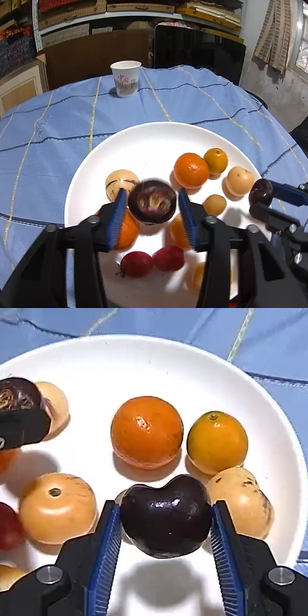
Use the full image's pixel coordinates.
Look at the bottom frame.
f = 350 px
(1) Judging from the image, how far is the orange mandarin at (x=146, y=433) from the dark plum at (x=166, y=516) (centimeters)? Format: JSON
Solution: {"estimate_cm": 9}
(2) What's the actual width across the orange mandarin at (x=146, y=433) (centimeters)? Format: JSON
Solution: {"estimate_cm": 4}
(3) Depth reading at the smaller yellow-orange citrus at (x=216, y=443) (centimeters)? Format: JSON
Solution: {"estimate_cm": 20}
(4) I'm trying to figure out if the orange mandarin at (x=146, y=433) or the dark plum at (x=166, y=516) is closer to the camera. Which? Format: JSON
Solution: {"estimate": "dark plum"}
